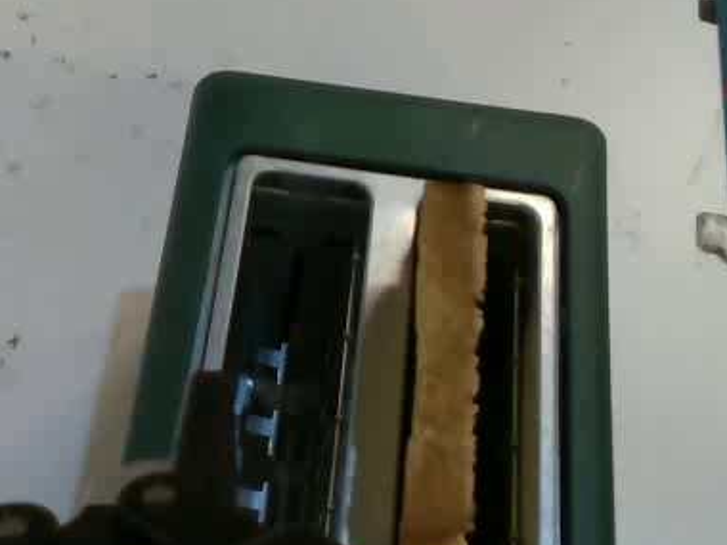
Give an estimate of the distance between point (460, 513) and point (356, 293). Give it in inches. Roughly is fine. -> 3 inches.
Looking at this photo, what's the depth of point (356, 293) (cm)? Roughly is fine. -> 31 centimetres.
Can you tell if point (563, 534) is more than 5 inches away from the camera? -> Yes.
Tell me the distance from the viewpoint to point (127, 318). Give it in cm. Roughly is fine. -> 46 centimetres.
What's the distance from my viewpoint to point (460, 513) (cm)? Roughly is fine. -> 25 centimetres.
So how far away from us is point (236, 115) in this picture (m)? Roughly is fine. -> 0.33 metres.
